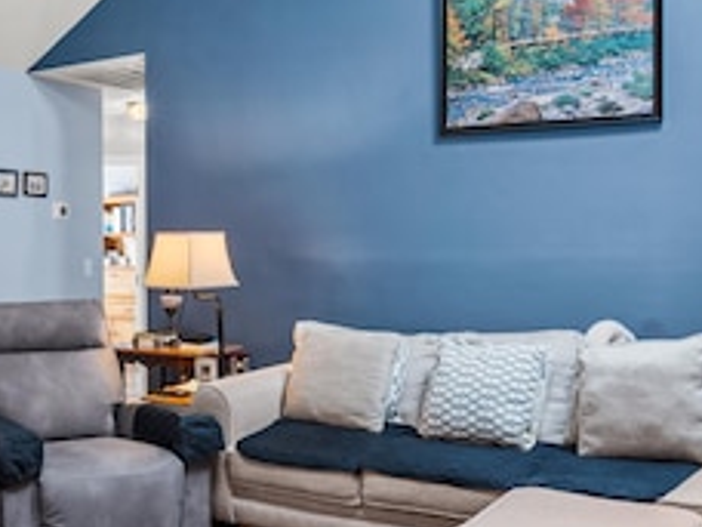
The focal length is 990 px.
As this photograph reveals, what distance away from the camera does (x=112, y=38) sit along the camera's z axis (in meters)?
5.70

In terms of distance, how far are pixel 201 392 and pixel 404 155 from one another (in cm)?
159

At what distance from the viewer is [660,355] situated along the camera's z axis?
3.77 metres

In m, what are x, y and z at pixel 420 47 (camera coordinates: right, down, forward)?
(0.29, -1.00, 4.84)

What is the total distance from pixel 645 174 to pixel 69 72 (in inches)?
134

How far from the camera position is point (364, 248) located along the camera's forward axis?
16.3ft

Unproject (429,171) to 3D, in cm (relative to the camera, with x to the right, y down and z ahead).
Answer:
(34, -43, 483)

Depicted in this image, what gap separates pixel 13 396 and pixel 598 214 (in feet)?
8.45

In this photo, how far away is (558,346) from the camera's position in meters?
4.12

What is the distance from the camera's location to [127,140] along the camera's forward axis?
10.3 meters

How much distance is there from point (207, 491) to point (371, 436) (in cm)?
69

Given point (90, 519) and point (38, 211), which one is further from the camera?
point (38, 211)

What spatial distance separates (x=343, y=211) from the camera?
198 inches

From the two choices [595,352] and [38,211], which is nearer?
[595,352]

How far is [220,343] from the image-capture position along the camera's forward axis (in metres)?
5.08

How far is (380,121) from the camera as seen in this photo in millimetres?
4937

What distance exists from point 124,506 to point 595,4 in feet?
9.34

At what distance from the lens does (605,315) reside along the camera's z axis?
4483 millimetres

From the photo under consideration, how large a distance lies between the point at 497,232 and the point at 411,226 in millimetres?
412

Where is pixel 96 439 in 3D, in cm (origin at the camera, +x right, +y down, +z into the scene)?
(-103, 71, 387)
